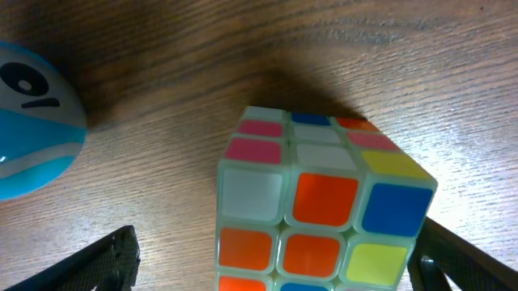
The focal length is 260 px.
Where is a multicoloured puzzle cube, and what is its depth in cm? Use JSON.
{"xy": [326, 193], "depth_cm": 6.7}
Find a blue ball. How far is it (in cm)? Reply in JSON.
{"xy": [42, 112], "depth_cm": 8.8}
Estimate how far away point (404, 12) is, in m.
0.100
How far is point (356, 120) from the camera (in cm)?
11.4
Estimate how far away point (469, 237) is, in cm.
13.4
